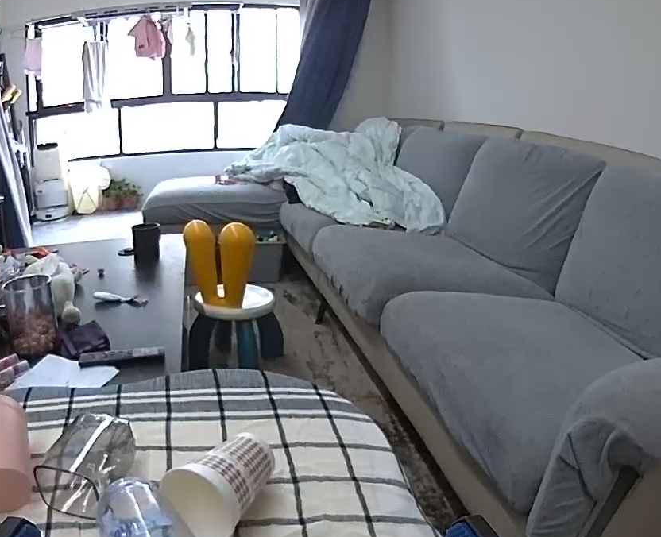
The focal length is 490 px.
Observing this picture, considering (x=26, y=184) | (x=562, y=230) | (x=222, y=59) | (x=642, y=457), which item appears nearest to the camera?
(x=642, y=457)

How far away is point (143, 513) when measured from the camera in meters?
0.293

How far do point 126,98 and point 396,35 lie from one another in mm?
2620

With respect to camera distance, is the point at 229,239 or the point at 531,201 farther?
the point at 531,201

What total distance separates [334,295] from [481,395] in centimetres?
98.9

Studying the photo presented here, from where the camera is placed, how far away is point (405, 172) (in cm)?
242.5

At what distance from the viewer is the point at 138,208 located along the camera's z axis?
4.588 metres

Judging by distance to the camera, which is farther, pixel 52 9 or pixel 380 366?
pixel 52 9

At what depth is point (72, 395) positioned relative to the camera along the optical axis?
53.3 centimetres

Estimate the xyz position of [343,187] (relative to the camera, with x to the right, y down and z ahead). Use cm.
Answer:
(7.0, -39.1, 235.9)

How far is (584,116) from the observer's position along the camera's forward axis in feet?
5.535

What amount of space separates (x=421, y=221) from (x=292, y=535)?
1.821 meters

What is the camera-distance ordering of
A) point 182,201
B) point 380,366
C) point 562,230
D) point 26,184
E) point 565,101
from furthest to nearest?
point 26,184 > point 182,201 > point 565,101 > point 562,230 > point 380,366

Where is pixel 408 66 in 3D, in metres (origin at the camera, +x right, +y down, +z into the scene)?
(0.575, -1.411, 3.171)

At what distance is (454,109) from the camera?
2.674m

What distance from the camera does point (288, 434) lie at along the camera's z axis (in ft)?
1.656

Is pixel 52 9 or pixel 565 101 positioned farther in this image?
pixel 52 9

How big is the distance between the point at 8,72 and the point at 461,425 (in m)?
4.588

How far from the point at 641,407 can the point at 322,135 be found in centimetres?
260.7

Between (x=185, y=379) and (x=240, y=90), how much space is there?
4.568 meters

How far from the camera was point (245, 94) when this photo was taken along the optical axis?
4.703 m

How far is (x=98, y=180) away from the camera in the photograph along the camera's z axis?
4.433m

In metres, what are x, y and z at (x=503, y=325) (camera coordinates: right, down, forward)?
(0.398, 0.113, 1.074)
